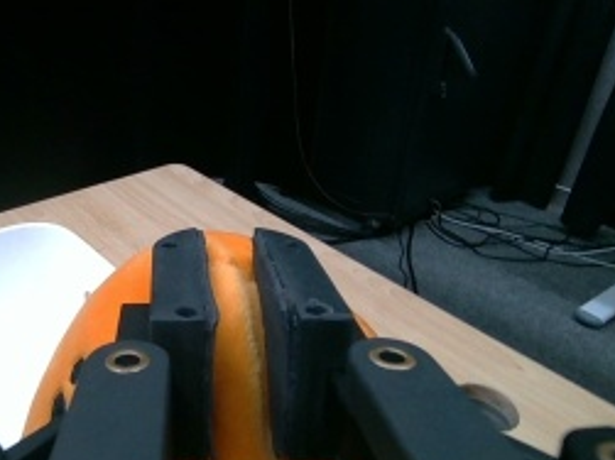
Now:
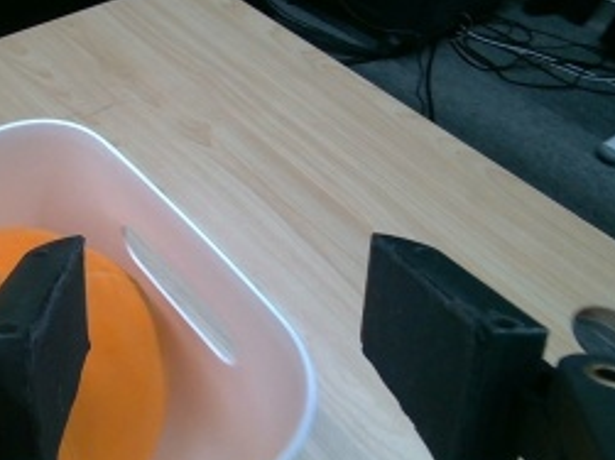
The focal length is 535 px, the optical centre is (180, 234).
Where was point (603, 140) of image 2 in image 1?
[579, 305]
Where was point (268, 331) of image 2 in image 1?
hidden
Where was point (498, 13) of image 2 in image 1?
[467, 200]
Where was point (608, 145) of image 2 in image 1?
[584, 309]
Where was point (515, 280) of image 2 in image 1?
hidden
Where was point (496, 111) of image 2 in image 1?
[474, 281]
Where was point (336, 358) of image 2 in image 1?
hidden
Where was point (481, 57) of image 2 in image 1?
[455, 236]
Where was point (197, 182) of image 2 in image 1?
hidden
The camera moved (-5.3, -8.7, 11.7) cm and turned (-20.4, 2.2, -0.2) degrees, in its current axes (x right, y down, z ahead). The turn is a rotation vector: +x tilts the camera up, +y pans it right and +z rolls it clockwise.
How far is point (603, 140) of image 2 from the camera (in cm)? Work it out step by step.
Match in image 1: (579, 305)
Lens distortion: small
With the camera's turn undone = (579, 305) rotated by (20.4, -2.2, 0.2) degrees = (554, 114)
Shift in x = 554 − 603 = -49 px
Pixels from centre = 554 − 180 = 374 px
Depth = (focal length × move right − pixels from centre × move ahead) ÷ shift = (535 × (-5.3) − 374 × 11.7) ÷ (-49) = (-2835.5 − 4375.8) ÷ (-49) = -7211.3 ÷ (-49) = 147.2 cm
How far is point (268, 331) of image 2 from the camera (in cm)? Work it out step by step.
Match in image 1: hidden, so can't triangulate
Estimated depth ≈ 17.9 cm
